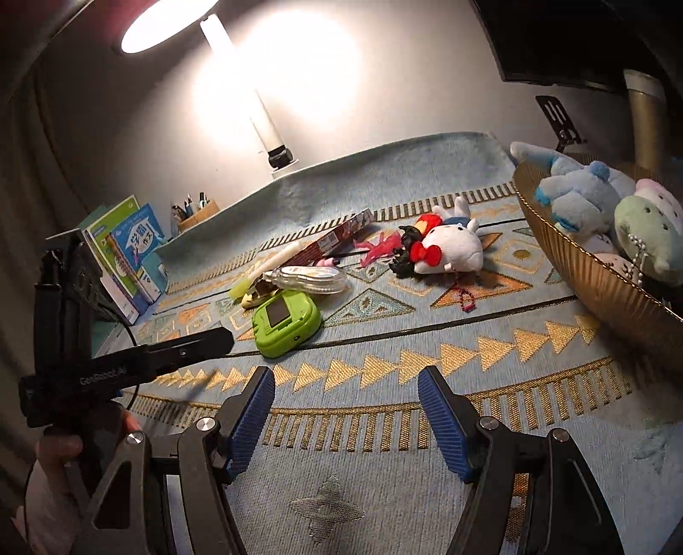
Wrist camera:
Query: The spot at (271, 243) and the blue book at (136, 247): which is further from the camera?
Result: the blue book at (136, 247)
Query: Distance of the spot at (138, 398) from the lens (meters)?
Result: Around 0.256 m.
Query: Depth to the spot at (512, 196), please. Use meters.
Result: About 0.269 m.
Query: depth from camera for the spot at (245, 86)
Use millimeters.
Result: The spot at (245, 86) sits about 254 mm away.
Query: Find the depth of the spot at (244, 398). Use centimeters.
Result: 8.8 cm from the camera.
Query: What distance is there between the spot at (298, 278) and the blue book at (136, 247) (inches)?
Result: I get 20.2 in.
